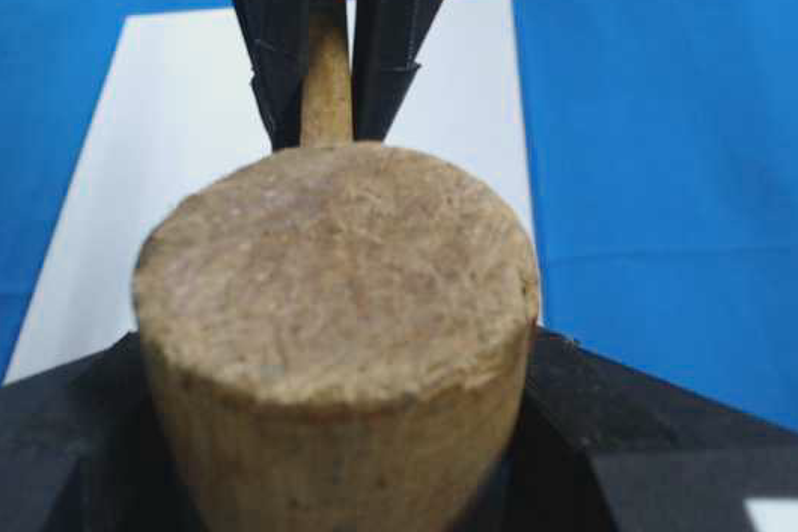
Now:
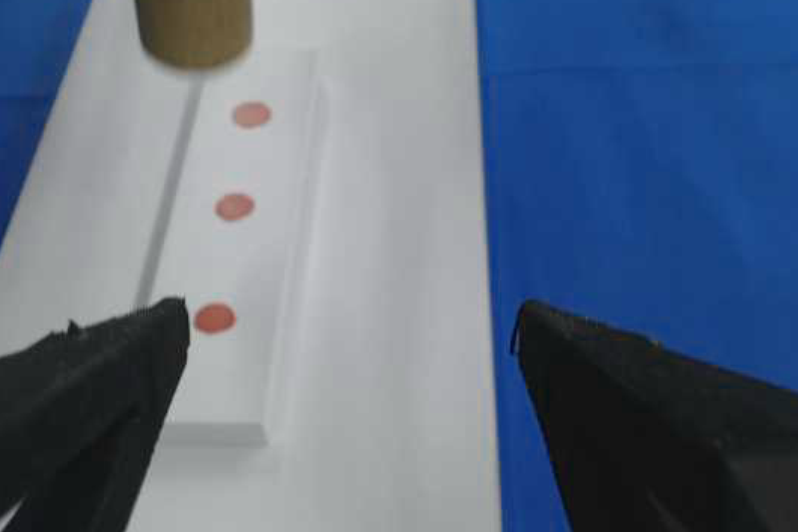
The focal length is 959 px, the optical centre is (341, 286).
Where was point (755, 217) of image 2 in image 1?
out of view
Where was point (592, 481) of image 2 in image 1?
on the gripper
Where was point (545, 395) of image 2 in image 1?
on the gripper
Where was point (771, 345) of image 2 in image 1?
out of view
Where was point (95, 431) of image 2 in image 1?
on the gripper
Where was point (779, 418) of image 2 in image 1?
on the gripper
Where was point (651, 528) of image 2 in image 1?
on the gripper
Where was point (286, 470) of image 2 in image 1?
out of view
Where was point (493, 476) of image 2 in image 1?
out of view
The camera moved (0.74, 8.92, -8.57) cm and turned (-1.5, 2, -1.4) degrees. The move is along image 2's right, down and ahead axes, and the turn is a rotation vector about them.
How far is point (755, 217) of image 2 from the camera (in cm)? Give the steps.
Same point in image 1: out of view, so can't triangulate
Estimated depth ≈ 42.7 cm
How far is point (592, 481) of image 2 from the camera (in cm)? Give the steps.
Same point in image 1: it moves with the camera, so can't triangulate
Estimated depth ≈ 13.4 cm
